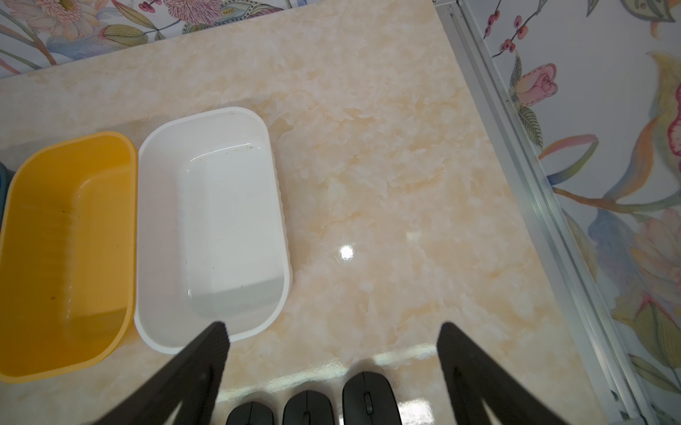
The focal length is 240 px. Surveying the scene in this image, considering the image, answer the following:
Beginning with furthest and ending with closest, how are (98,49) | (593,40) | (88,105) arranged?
(98,49), (88,105), (593,40)

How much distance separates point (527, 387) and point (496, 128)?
306mm

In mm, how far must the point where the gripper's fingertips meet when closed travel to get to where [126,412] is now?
63

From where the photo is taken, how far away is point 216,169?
34.3 centimetres

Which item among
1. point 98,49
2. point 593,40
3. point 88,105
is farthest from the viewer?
point 98,49

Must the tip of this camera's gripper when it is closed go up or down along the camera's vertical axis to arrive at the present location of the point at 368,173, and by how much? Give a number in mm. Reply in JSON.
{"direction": "up", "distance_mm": 91}

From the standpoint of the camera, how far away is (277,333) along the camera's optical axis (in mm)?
287

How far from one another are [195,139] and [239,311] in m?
0.220

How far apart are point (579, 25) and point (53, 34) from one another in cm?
78.1

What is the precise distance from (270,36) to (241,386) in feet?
1.576

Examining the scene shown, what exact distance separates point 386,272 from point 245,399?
21.1 centimetres

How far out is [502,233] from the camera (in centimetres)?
29.9

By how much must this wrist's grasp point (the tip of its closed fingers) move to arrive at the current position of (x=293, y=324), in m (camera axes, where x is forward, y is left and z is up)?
(0.193, 0.048, -0.086)

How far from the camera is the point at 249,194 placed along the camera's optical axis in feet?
1.087

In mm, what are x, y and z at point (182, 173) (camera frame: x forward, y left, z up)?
(341, 216, 41)

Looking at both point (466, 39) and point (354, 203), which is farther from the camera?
point (466, 39)

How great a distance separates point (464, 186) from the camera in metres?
0.317

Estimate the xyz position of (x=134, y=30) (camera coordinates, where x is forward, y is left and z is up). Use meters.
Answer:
(0.424, 0.355, 0.289)

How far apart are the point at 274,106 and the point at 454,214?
29.7 centimetres

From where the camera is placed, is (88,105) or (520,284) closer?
(520,284)

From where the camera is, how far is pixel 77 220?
1.105 ft

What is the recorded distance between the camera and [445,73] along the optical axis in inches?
14.29

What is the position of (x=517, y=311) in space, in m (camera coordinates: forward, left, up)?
(0.276, -0.215, -0.117)

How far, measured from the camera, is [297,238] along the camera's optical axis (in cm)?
31.5

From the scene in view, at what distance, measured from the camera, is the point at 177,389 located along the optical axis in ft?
0.222

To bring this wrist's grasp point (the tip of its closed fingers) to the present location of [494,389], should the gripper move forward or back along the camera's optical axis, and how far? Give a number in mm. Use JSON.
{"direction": "back", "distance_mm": 31}
